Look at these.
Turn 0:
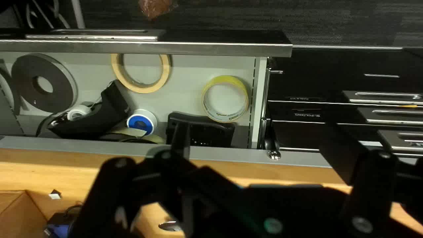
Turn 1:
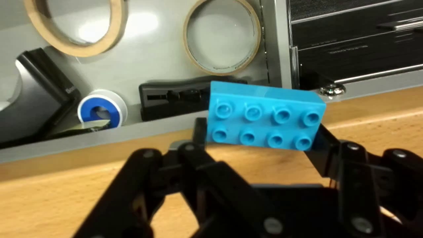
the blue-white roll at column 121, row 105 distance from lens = 33.4 cm
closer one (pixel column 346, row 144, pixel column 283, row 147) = Pixel column 346, row 144
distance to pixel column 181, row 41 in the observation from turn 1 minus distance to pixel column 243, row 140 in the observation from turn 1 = 15.6 cm
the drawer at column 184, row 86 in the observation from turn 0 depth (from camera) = 46.2 cm
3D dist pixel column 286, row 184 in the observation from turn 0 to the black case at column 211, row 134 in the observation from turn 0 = 18.0 cm
